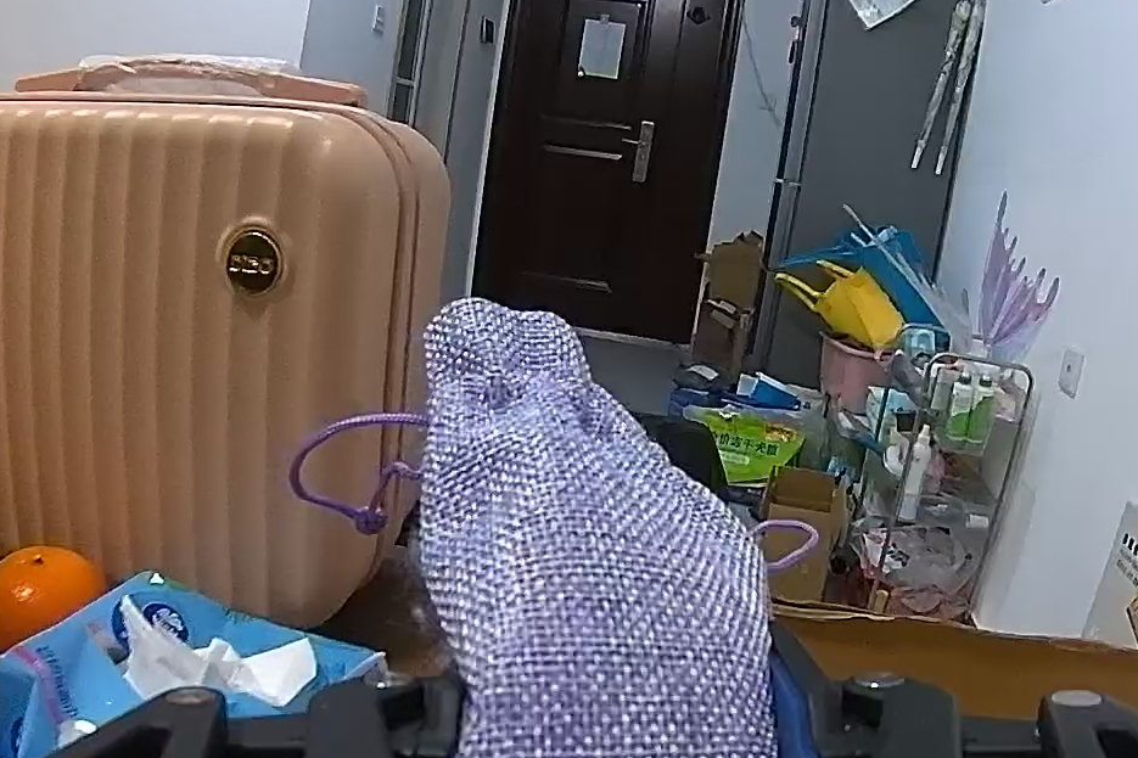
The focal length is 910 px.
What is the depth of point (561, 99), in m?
4.494
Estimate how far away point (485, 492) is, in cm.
13.6
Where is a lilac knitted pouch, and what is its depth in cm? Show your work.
Position in the image: (596, 590)
Edge pixels: (439, 617), (766, 599)
Span in pixels = √((766 - 439)² + (617 - 599)²) = 327 px
Real span ≈ 4.6 cm
Depth = focal length · real span / span in pixels = 910 · 4.6 / 327 = 12.8 cm
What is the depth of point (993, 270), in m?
2.240
